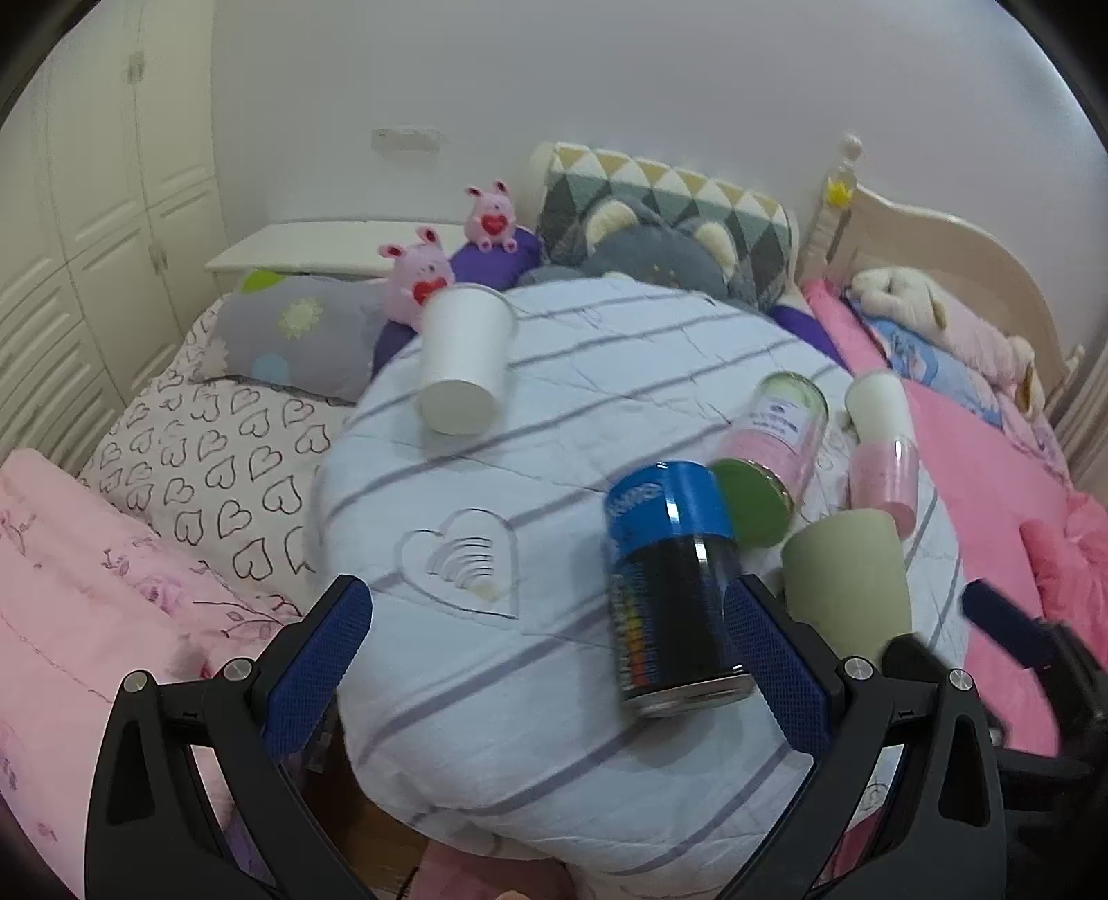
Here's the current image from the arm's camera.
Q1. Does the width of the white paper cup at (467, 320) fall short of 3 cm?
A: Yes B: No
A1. B

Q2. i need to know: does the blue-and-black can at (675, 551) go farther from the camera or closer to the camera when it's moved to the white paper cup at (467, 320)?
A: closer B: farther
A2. B

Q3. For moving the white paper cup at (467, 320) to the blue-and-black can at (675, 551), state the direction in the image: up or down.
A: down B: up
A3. A

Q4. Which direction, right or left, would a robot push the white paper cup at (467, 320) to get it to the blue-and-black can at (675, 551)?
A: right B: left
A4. A

